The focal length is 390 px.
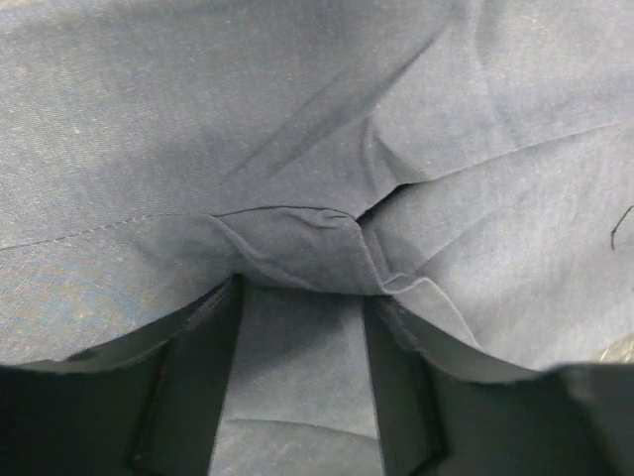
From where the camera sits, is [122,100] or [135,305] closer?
[122,100]

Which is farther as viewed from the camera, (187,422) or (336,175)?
(336,175)

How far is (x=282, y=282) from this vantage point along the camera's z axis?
147 mm

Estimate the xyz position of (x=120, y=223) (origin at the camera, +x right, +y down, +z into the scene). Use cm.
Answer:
(-6.4, -0.6, 12.6)

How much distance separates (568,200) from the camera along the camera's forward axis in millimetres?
205

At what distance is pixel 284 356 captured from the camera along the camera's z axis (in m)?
0.165

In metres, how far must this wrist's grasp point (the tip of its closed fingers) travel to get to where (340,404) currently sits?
0.073

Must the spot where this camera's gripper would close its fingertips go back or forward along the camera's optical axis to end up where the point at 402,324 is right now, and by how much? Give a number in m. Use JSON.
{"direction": "back", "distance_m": 0.052}

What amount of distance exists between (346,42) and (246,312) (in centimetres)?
10.3

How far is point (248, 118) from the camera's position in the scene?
0.409ft

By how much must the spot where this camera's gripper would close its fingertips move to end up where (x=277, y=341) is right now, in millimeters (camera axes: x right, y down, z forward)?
(-10, 24, 12)

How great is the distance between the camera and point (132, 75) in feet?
0.360

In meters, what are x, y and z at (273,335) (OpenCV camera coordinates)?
(-0.017, 0.039, 0.160)

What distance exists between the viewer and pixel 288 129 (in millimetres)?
131

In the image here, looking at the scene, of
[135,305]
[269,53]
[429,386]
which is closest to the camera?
[429,386]

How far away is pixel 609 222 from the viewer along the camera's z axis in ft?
0.742

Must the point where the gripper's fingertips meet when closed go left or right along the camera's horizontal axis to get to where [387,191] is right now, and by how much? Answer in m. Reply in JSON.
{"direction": "right", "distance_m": 0.034}

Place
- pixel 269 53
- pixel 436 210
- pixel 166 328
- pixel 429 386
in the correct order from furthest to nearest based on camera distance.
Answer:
pixel 436 210, pixel 269 53, pixel 166 328, pixel 429 386

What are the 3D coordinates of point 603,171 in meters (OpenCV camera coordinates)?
(0.154, -0.037, 0.205)

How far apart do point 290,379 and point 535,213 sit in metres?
0.148

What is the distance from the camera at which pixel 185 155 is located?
0.123m

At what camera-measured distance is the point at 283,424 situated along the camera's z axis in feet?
0.598

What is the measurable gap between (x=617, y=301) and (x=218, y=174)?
28.6cm

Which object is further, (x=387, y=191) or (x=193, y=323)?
(x=387, y=191)

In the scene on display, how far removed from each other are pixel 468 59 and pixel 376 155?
0.051 meters

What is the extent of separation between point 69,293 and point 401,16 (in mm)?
146

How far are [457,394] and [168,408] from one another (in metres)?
0.061
